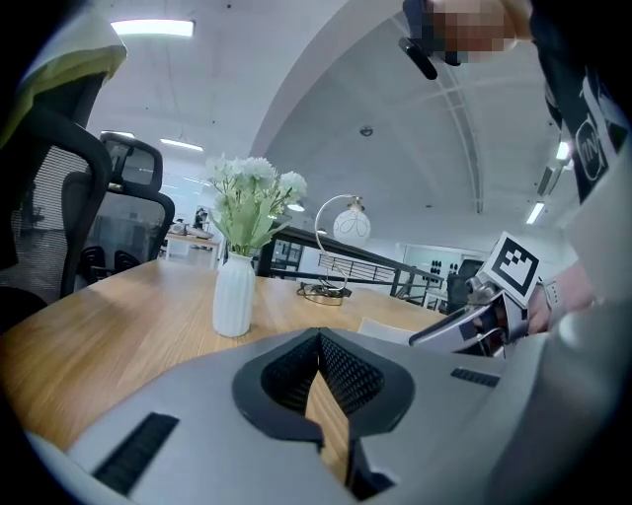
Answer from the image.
Q: Is the vase @ x=234, y=293 farther from the camera than point x=334, y=356? (Y/N)
A: Y.
Q: Tell me the distance from the camera to point x=361, y=137. In feet, please. Roughly is fine.
A: About 8 feet.
Q: What's the z-distance of point x=197, y=238 from the camera (feet)? Roughly is fine.
A: About 6 feet.
Q: Tell which is farther away: point x=345, y=160 or point x=329, y=142.
A: Point x=345, y=160.
